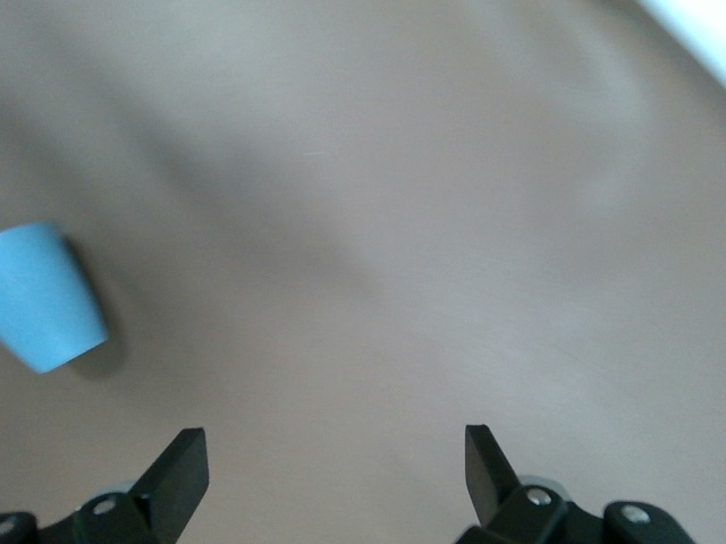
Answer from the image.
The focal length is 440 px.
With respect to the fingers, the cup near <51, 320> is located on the left.
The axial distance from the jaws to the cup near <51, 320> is 17.9 cm.
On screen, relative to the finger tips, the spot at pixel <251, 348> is higher.
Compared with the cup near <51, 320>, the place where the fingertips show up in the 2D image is lower.
